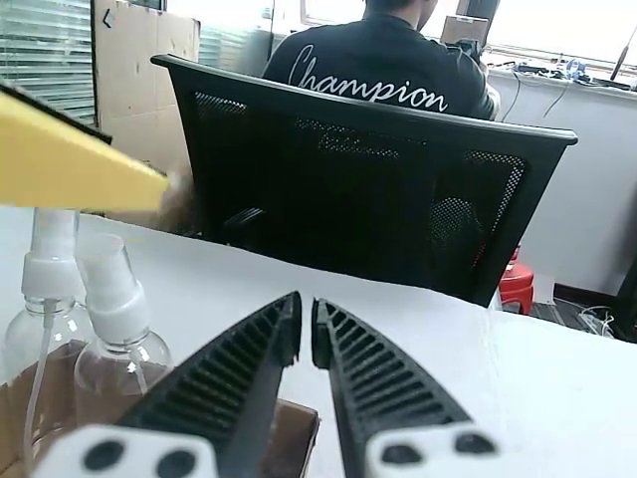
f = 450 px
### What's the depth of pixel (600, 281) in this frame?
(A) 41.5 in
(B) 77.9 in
B

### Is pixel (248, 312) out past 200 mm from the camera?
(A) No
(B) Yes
B

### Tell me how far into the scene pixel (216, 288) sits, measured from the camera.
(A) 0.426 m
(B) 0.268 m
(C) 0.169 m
A

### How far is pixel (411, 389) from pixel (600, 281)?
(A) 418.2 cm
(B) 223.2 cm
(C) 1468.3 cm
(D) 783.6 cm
B

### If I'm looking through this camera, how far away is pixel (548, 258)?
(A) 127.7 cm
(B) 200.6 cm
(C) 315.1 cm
B

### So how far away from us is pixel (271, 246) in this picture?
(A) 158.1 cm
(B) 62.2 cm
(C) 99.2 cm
B

